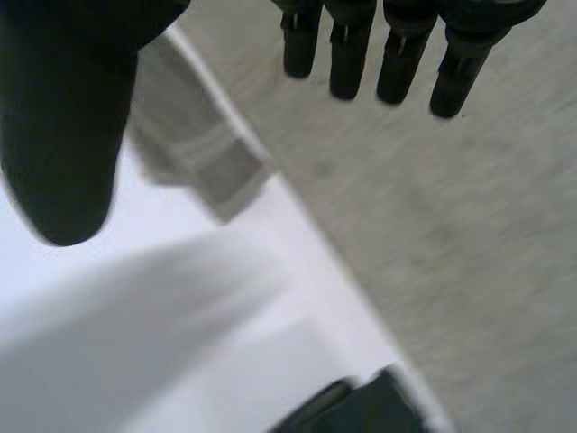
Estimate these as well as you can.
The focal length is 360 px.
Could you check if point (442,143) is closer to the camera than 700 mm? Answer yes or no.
Yes
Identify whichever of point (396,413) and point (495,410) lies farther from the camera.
point (495,410)
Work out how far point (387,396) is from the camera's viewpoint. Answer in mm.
272
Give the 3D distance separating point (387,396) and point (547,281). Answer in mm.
338
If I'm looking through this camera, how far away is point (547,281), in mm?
468
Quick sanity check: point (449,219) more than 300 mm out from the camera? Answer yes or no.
Yes
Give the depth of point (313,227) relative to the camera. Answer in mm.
583
